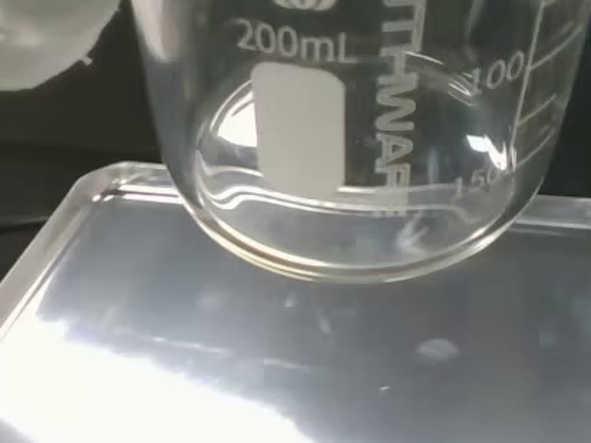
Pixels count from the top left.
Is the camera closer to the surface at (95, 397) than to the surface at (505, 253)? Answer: yes
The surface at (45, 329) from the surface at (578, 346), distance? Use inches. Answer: about 8.1 inches
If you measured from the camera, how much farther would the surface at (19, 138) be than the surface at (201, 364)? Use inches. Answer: about 5.5 inches
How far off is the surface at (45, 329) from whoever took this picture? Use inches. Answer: about 13.6 inches
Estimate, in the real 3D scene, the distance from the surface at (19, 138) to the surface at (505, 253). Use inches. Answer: about 10.2 inches
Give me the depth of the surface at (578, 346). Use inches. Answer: about 13.0 inches
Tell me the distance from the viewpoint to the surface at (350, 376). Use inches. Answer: about 12.6 inches
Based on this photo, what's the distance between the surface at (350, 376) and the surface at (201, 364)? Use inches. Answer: about 2.2 inches
